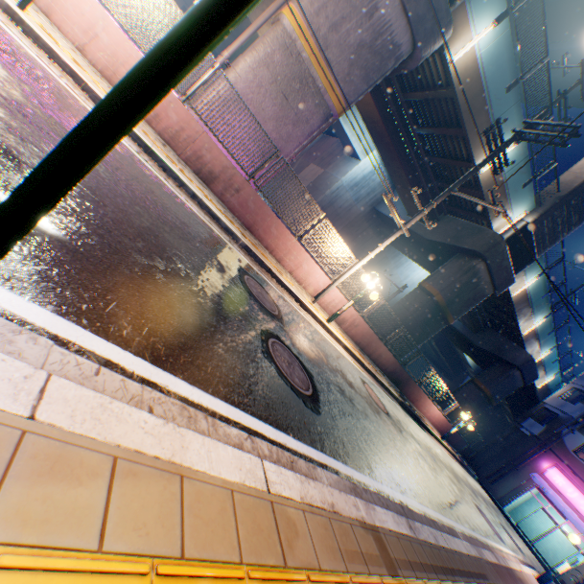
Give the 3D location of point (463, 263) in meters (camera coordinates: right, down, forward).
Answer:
(9.41, -1.58, 16.74)

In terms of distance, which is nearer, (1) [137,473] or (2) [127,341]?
(1) [137,473]

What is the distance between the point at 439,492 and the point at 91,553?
918 cm

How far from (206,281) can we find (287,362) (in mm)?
1716

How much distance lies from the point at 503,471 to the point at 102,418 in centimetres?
3258

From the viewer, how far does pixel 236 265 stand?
635 cm

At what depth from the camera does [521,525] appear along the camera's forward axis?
24667 millimetres

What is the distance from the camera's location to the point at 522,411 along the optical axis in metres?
40.2

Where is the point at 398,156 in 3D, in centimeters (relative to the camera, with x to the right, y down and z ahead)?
(565, -718, 1626)

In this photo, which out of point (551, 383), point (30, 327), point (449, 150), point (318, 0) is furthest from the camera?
point (551, 383)

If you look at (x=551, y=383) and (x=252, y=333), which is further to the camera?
(x=551, y=383)

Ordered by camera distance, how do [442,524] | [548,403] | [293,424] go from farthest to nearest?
[548,403] > [442,524] > [293,424]

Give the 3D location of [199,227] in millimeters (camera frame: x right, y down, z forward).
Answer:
(-1780, -1243, 5954)

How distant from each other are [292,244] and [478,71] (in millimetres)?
9864

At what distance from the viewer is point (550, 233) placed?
1683 centimetres

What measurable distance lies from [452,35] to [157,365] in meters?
14.4

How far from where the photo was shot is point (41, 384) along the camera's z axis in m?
1.21

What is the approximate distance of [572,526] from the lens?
21.2 metres

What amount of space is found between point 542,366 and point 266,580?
3429cm

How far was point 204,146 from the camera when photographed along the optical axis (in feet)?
27.0

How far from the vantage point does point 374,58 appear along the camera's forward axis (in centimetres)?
976

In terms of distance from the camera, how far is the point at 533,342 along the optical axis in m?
24.2

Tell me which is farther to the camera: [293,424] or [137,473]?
[293,424]
